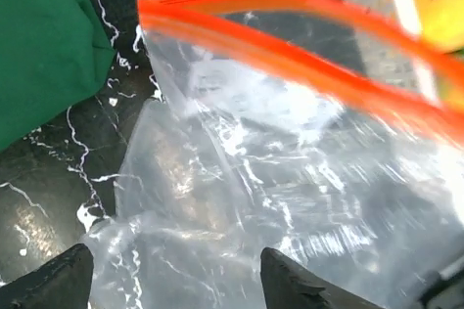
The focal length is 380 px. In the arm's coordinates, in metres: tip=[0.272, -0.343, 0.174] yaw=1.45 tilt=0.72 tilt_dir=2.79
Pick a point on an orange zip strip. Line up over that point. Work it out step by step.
Orange zip strip: pixel (185, 17)
Going straight down, the gripper lands at: (141, 195)
Error right in the picture ≈ 0.010 m
Error up in the picture ≈ 0.100 m
Picture right, in the arm's axes = (cos(yaw), sin(yaw)) = (cos(1.45), sin(1.45)) = (0.121, 0.993)
Picture up, in the arm's axes = (-sin(yaw), cos(yaw)) = (-0.993, 0.121)
Move = error right × picture right + error up × picture up = 0.010 × (0.121, 0.993) + 0.100 × (-0.993, 0.121) = (-0.098, 0.022) m
Goal = tip + move = (0.272, -0.343) + (-0.098, 0.022) = (0.174, -0.321) m
Length of the move = √((-0.098)² + 0.022²) = 0.100 m
Lined up to begin with (within 0.02 m)? 0.100 ≥ 0.02, so no
